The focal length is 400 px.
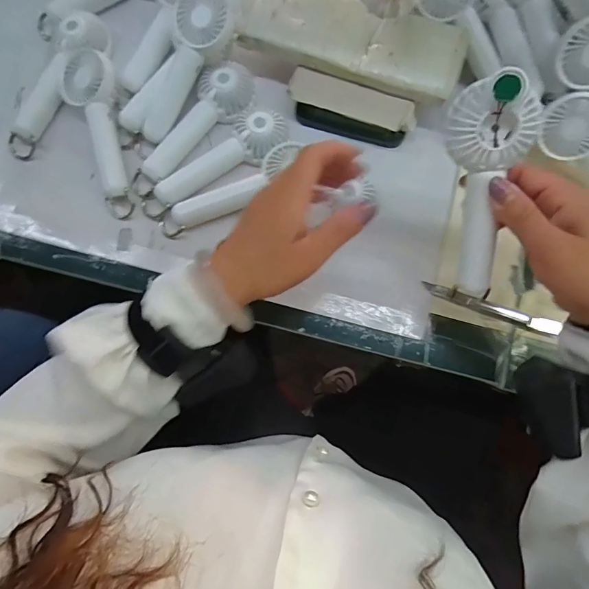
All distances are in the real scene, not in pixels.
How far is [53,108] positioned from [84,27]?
3.46 inches

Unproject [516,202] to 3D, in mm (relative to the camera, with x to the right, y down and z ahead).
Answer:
(146, -60, 265)

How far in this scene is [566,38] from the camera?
0.36 m

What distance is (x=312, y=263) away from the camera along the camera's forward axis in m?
0.28

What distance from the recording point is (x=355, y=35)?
1.285ft

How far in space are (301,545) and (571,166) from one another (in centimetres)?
41.0

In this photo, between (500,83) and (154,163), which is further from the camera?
(154,163)

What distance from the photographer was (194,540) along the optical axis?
194 mm

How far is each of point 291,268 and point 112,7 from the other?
0.39 meters

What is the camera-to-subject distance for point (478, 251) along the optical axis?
11.75 inches

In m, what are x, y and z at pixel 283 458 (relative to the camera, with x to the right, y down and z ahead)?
(-0.008, 0.114, 0.281)

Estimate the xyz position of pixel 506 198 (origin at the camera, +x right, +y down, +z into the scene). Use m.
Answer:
(0.141, -0.064, 0.268)

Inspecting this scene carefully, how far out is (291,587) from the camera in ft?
0.64

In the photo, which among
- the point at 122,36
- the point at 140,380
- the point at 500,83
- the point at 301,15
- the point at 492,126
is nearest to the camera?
the point at 500,83

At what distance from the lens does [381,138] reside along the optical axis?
16.60 inches

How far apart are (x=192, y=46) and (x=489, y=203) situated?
1.000 ft

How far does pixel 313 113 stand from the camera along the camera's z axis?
16.76 inches

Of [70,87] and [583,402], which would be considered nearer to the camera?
[583,402]

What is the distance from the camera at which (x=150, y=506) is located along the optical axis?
0.647 feet

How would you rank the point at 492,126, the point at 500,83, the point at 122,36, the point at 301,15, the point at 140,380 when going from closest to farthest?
1. the point at 500,83
2. the point at 492,126
3. the point at 140,380
4. the point at 301,15
5. the point at 122,36

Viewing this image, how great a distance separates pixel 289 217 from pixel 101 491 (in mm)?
194

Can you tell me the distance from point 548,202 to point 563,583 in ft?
0.95

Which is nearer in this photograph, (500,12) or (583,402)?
(583,402)
